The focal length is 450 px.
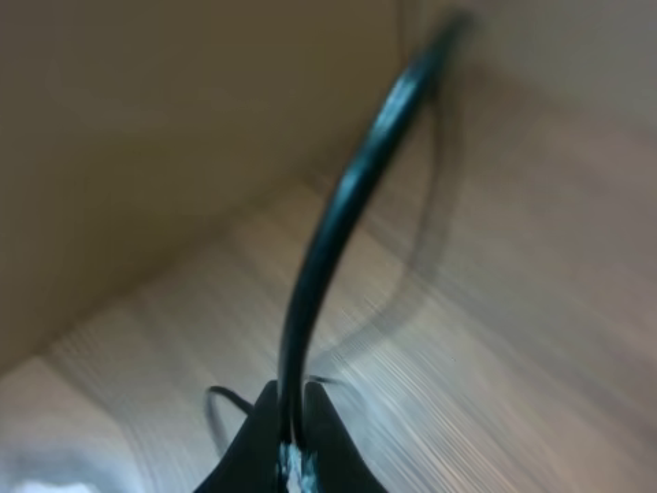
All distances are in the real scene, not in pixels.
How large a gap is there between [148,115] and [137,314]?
189 mm

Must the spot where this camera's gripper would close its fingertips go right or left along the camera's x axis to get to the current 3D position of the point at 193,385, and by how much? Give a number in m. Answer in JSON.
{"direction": "left", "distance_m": 0.108}

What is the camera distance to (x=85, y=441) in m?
0.355

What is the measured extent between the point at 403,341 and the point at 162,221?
0.825 feet

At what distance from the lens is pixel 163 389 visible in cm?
37.2

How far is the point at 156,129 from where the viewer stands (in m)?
0.365

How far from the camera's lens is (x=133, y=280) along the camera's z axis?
44.1 cm

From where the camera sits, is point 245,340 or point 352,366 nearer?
point 352,366

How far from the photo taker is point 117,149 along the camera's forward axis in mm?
352

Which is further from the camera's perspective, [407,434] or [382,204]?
[382,204]

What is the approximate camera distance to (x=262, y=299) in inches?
16.15

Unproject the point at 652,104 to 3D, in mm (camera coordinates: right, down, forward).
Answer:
(310, -136, 444)

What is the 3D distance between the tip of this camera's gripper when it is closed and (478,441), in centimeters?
27.1

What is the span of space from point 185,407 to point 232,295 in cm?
10.8

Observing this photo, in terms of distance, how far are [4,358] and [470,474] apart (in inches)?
16.40

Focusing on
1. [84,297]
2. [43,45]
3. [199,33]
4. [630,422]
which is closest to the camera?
[43,45]

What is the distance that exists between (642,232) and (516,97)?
206mm

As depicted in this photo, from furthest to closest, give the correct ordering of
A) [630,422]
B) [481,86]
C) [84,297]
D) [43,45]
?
[481,86] > [84,297] > [630,422] > [43,45]

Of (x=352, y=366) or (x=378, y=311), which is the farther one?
(x=378, y=311)

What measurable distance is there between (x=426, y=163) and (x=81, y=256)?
35.3 centimetres

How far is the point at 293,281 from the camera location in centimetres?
41.7

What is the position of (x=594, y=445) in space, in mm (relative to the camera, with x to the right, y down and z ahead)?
(179, 134, 308)

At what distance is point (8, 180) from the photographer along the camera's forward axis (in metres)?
0.311

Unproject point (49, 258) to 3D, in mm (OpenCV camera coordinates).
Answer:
(-242, 10, 368)

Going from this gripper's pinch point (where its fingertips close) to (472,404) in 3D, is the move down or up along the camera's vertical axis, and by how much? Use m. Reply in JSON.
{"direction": "down", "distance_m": 0.083}

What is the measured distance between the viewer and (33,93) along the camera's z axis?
0.950 feet

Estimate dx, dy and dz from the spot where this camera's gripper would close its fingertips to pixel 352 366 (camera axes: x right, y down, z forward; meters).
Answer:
(0.026, 0.063, 0.267)
